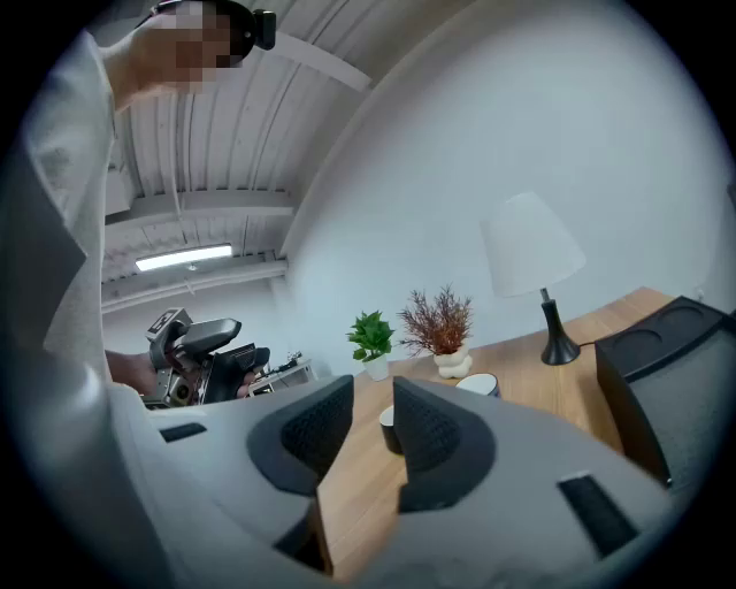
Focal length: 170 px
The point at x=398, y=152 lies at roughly 1.0m from the camera.
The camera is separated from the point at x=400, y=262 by 1.2m.
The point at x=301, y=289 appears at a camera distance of 2.8m.
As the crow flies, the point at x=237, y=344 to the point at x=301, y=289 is 2.0m.
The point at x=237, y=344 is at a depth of 3.0m.
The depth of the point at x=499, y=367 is 0.4m.
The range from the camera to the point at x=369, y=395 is 0.6m.
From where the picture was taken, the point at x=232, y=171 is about 1.4m away.
